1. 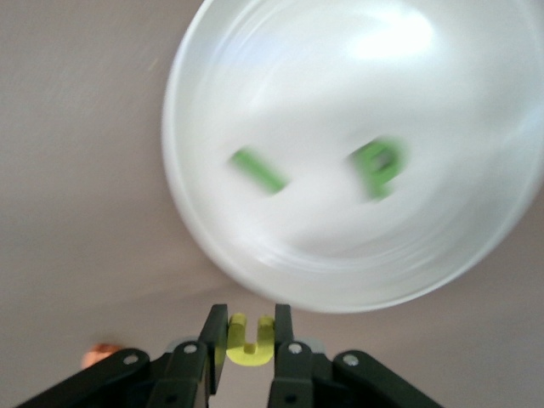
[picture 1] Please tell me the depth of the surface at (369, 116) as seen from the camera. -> 0.181 meters or so.
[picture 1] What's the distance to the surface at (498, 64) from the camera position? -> Looks like 0.168 meters.
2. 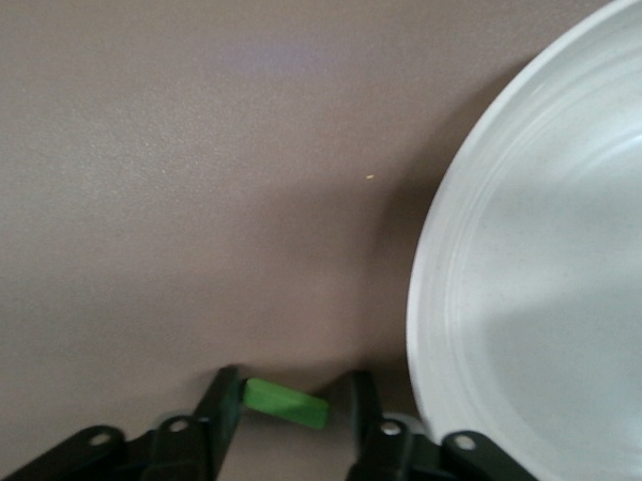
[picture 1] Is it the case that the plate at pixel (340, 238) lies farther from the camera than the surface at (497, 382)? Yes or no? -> No.
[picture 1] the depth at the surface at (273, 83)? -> The surface at (273, 83) sits about 0.173 meters away.
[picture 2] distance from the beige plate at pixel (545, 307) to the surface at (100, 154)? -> I'd say 0.164 meters.
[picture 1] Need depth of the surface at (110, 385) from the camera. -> Somewhere near 0.098 meters.
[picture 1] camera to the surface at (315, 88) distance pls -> About 0.175 meters from the camera.
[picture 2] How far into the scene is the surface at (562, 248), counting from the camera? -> I'd estimate 0.137 meters.
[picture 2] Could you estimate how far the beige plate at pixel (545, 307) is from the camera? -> Somewhere near 0.140 meters.
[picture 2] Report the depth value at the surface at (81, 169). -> It's 0.148 meters away.
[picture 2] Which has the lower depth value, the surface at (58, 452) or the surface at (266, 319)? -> Going with the surface at (58, 452).
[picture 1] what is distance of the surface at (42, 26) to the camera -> 0.165 meters.
